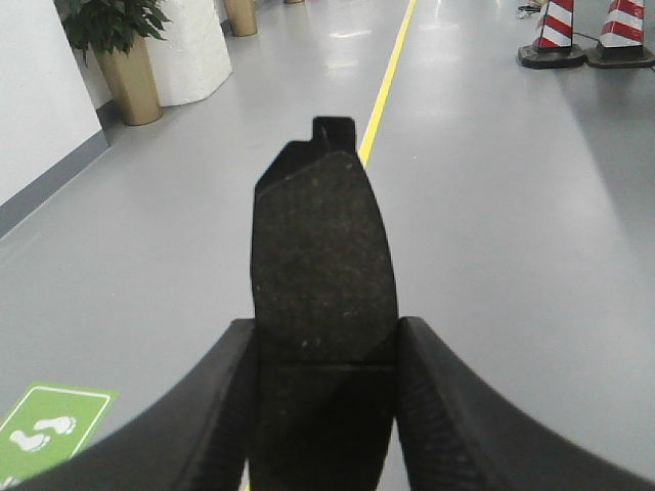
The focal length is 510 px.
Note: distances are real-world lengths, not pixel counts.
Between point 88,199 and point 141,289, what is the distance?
856 mm

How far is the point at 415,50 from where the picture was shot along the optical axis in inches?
147.66

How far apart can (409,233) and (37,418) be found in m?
1.31

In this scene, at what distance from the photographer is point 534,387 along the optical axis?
4.249 feet

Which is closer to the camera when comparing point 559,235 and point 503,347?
point 503,347

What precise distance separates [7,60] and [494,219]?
2.13 metres

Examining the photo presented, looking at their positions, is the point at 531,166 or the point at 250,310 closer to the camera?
the point at 250,310

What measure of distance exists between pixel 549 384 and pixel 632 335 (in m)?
0.31

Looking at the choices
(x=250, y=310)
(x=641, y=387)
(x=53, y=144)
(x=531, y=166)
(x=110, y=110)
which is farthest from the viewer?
(x=110, y=110)

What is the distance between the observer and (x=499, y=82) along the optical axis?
3.05 m

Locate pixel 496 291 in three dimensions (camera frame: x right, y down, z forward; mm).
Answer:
(533, 188, 1593)

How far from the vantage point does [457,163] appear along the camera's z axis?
90.28 inches

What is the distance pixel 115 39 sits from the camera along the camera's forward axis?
265.9 cm

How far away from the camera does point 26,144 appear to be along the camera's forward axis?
2291mm

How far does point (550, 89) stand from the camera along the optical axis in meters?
2.88

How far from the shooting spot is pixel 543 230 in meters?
1.82

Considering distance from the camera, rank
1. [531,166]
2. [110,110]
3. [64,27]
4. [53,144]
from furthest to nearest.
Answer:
[110,110], [64,27], [53,144], [531,166]

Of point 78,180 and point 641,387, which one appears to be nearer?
point 641,387

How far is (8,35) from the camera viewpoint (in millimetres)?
2178

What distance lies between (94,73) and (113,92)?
0.14 meters

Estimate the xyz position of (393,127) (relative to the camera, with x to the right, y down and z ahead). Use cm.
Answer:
(35.3, -55.3, 268.4)

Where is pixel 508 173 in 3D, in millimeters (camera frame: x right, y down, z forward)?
(776, -248, 2172)

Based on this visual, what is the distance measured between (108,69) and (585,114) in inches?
102.00
